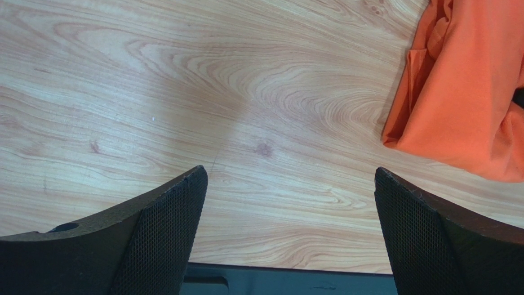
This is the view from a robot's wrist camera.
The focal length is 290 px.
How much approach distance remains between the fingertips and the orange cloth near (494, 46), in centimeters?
17.8 centimeters.
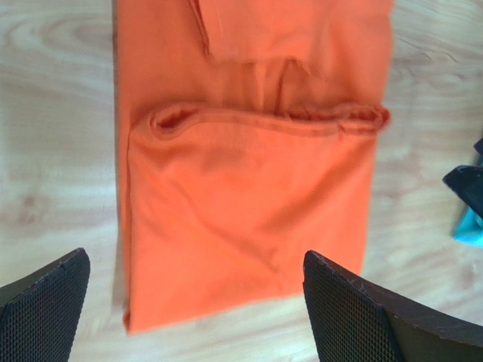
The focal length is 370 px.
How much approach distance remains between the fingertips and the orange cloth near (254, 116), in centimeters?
12.3 centimeters.
